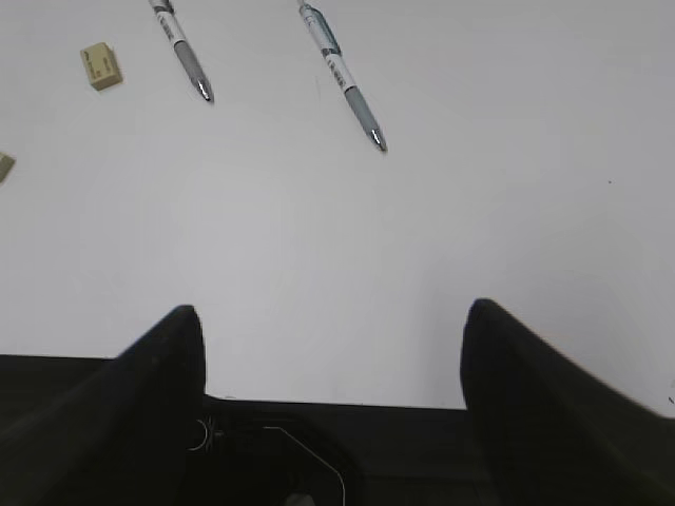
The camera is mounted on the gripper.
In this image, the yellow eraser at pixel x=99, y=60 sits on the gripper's left.
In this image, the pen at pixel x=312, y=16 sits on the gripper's left.
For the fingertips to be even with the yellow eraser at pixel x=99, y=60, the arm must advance 331 millimeters.
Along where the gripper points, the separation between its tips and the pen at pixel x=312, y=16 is 345 millimeters.
